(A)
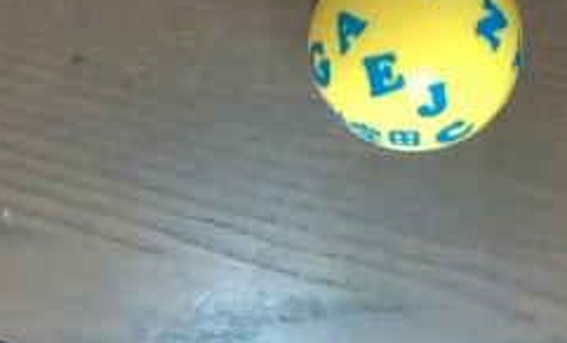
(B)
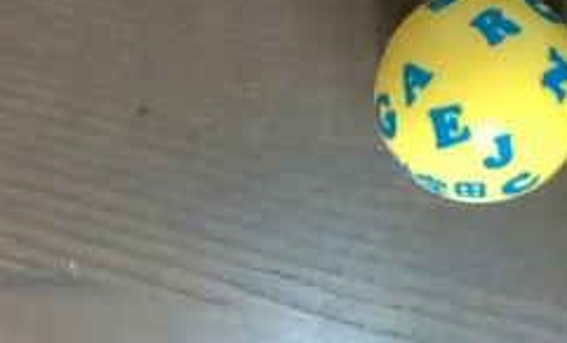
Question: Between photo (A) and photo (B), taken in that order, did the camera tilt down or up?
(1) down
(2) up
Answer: (2) up

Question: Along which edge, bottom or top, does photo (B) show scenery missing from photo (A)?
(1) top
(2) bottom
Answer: (1) top

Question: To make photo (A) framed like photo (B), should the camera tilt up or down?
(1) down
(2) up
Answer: (2) up

